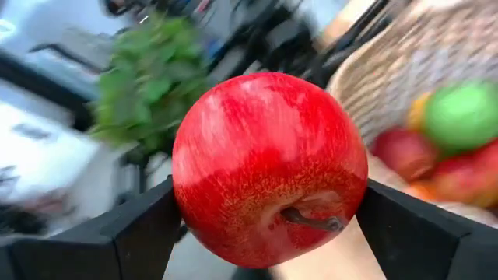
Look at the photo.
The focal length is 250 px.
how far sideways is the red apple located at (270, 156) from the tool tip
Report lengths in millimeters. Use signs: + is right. -4
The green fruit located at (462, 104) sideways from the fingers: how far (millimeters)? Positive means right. +246
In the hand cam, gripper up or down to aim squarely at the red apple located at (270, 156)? up
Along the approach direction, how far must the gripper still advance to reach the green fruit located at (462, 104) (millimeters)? 199
